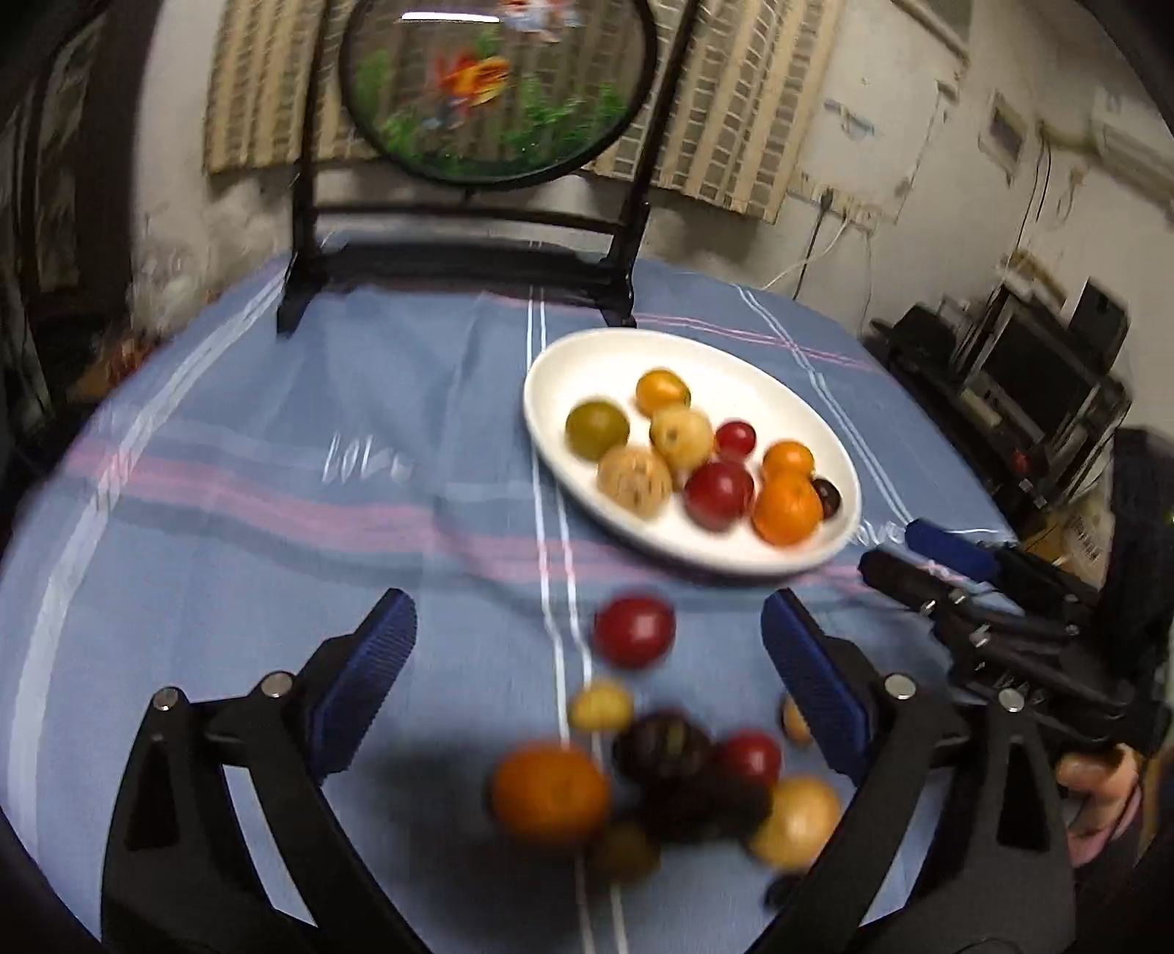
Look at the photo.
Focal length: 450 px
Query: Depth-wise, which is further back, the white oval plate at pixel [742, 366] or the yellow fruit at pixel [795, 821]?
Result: white oval plate
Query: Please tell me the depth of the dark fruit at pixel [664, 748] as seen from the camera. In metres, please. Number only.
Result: 0.156
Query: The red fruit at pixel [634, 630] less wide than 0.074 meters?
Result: yep
